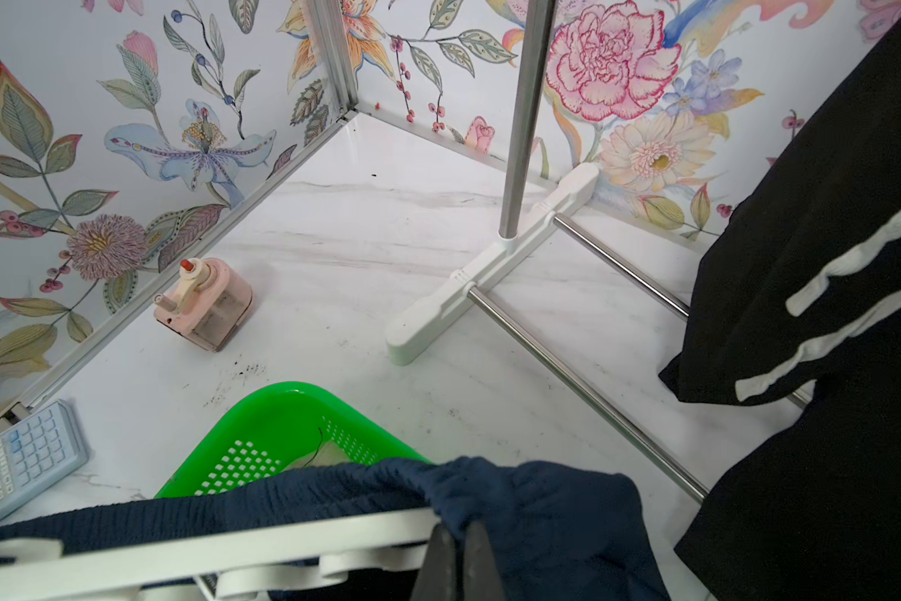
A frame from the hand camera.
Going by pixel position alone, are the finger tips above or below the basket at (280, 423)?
below
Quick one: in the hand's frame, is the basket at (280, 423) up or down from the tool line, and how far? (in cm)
down by 14.1
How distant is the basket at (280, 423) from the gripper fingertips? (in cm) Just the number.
30.6
